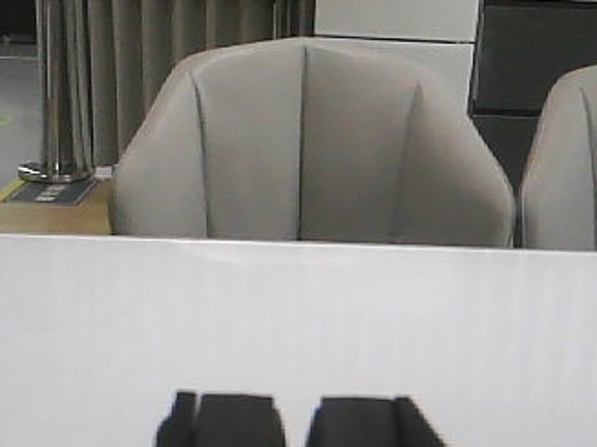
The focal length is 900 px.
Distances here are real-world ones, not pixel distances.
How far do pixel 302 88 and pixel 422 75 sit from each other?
155 mm

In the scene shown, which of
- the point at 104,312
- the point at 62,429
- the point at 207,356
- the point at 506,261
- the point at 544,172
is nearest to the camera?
the point at 62,429

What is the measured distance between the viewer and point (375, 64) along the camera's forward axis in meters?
1.162

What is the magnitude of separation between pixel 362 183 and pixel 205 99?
22.3cm

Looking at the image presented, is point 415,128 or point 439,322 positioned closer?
point 439,322

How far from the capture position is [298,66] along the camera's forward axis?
1165mm

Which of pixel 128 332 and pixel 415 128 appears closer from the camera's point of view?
pixel 128 332

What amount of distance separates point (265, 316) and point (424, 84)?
538 mm

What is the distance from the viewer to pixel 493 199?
1062mm

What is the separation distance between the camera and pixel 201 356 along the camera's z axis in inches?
24.78

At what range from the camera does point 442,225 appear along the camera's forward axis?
1094mm

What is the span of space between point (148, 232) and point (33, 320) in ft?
1.230

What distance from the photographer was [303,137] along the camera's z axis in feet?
3.811

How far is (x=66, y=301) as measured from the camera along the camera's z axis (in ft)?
2.322

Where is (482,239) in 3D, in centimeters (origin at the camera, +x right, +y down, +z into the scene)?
(21.9, 2.0, 106.6)

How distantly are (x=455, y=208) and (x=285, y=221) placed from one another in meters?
0.218

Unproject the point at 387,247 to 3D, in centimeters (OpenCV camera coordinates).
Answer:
(8.7, 2.3, 87.8)

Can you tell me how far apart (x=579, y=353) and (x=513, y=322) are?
65 mm

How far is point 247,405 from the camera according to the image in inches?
4.58

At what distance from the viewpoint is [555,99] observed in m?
1.171

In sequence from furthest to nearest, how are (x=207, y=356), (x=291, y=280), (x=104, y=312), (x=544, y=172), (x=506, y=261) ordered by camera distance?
(x=544, y=172) → (x=506, y=261) → (x=291, y=280) → (x=104, y=312) → (x=207, y=356)

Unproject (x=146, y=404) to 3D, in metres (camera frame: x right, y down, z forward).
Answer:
(-0.095, 0.113, 0.561)
